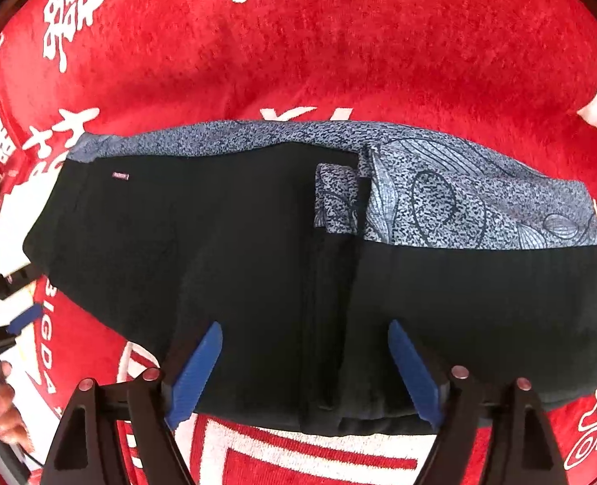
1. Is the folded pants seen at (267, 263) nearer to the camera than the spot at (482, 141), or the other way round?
folded pants seen at (267, 263)
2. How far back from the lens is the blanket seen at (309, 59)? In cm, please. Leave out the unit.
17.9
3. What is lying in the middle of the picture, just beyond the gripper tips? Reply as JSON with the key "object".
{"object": "folded black garment with a patterned grey band"}
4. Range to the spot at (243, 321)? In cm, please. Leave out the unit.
12.7
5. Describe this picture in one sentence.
Two dark gripper jaws with blue pads reach toward a folded black garment with a patterned grey band, lying on a red fabric with white writing and designs.
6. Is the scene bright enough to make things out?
Yes, it is well lit and the main objects are easy to see.
